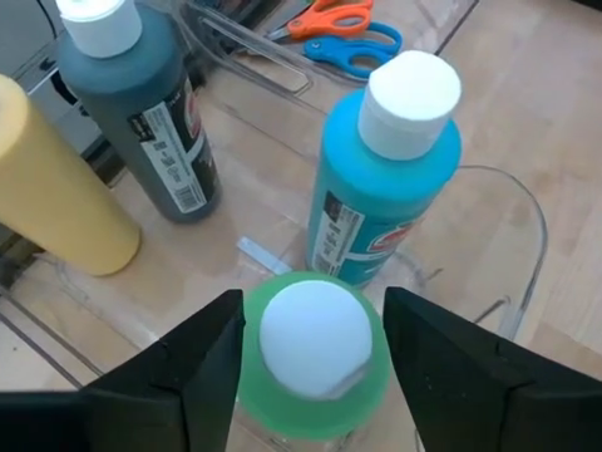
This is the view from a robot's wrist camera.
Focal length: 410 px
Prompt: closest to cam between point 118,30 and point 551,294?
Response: Point 118,30.

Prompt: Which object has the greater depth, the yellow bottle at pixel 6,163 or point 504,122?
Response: Point 504,122.

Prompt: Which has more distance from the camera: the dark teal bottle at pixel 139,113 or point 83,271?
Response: Point 83,271.

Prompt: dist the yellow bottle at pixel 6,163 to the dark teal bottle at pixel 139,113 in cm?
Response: 5.4 centimeters.

